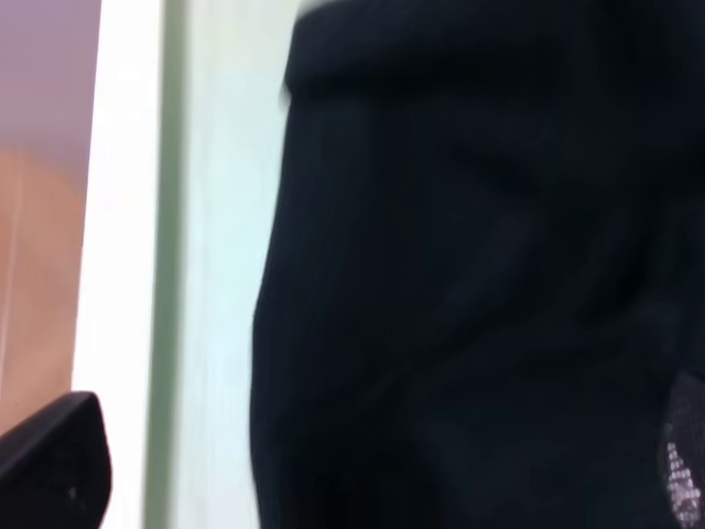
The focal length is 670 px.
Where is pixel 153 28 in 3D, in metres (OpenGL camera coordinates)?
(-0.079, 0.094, -0.272)

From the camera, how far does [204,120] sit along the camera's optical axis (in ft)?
0.846

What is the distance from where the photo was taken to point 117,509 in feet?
0.770

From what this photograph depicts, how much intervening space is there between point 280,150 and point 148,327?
81mm

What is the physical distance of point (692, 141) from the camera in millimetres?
214

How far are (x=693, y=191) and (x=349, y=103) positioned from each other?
0.381 feet

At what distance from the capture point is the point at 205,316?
0.242 meters

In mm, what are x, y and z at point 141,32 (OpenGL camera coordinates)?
(-85, 92, -273)

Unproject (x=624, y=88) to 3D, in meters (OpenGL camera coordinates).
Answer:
(0.090, 0.057, -0.223)

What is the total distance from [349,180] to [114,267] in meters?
0.097

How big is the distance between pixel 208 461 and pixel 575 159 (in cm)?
15.9

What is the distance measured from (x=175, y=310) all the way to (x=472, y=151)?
12.0 cm

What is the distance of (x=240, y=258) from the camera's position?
9.55 inches

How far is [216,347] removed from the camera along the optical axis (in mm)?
238

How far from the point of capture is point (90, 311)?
25.5 cm

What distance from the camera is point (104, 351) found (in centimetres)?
25.0

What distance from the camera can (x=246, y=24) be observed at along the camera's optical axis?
10.30 inches
